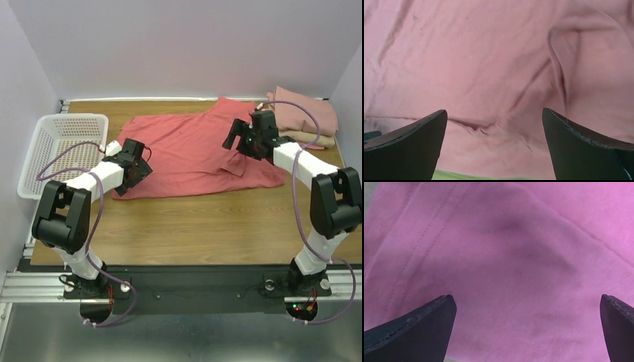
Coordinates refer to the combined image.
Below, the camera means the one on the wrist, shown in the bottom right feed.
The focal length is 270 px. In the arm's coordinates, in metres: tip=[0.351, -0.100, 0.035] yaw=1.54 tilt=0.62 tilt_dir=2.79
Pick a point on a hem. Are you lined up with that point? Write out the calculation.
Hem: at (423, 244)
Where the gripper would land if lowered vertically: (521, 288)
Error right in the image ≈ -0.054 m
Error up in the image ≈ 0.030 m
Image right, in the arm's axes = (cos(yaw), sin(yaw)) = (cos(1.54), sin(1.54)) = (0.031, 1.000)
Image up, in the arm's axes = (-sin(yaw), cos(yaw)) = (-1.000, 0.031)
Move = error right · image right + error up · image up = -0.054 · (0.031, 1.000) + 0.030 · (-1.000, 0.031) = (-0.032, -0.053) m
Target = tip + move = (0.351, -0.100) + (-0.032, -0.053) = (0.319, -0.153) m
Length of the move = √((-0.032)² + (-0.053)²) = 0.062 m
Lined up (within 0.02 m)? 0.062 ≥ 0.02, so no
